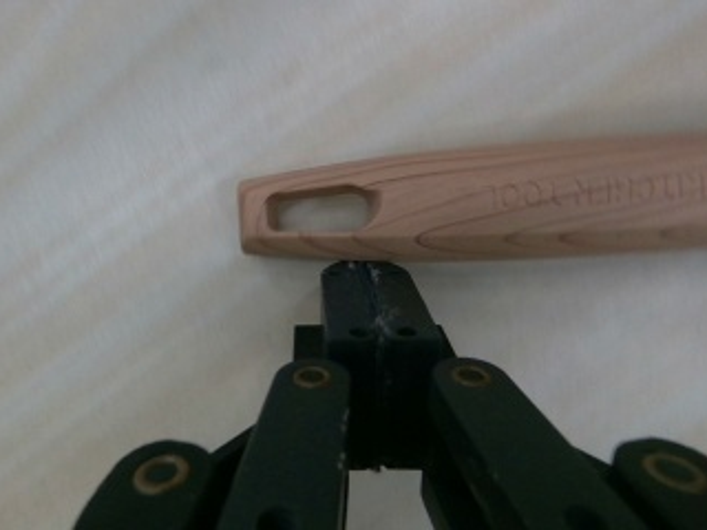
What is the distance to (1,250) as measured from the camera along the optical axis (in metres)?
0.109

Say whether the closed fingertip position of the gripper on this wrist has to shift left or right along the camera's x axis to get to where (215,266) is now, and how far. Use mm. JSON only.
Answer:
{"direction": "left", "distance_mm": 37}

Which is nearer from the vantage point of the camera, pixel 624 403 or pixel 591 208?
pixel 591 208

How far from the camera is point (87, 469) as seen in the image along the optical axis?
0.115m

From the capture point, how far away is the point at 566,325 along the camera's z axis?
127 millimetres

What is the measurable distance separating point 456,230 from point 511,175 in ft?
0.057

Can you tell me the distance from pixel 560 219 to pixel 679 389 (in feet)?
0.211

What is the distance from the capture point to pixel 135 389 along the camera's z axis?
115 millimetres

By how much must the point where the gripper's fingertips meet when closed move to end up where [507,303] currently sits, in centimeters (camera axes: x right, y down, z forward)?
(3.6, 0.3, 1.2)

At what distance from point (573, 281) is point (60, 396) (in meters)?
0.132

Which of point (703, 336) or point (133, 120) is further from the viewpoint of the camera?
point (703, 336)

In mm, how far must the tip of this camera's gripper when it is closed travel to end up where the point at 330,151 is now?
35

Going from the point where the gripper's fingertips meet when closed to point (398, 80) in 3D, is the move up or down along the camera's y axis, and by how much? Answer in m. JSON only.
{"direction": "up", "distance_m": 0.051}

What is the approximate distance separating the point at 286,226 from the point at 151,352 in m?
0.046

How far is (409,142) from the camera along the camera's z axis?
11.8 centimetres

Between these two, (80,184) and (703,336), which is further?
(703,336)

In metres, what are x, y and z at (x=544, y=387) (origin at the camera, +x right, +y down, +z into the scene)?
(0.049, 0.032, 0.128)

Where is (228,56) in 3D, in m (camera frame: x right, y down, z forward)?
(-0.030, -0.050, 0.112)

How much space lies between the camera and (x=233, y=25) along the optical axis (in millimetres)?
111

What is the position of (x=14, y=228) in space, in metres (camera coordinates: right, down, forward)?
(-0.082, -0.009, 0.109)

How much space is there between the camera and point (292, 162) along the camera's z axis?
0.378ft

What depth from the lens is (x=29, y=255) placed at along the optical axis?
4.32 inches

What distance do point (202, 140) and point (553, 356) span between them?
10.4 cm

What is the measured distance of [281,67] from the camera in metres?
0.113

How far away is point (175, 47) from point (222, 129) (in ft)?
0.072
